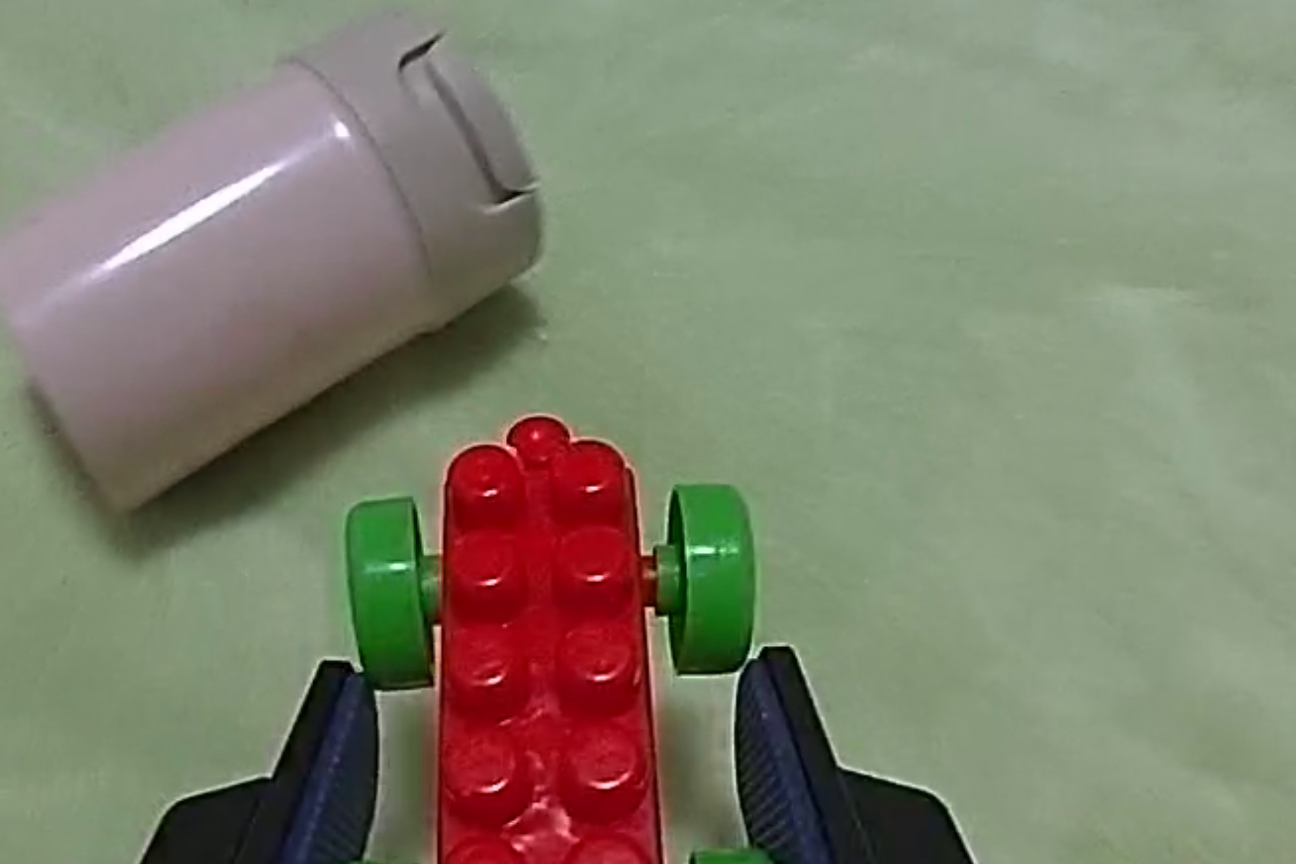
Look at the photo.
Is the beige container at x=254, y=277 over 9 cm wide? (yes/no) no
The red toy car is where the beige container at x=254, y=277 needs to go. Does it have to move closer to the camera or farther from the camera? closer
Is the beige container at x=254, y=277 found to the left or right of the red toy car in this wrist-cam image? left
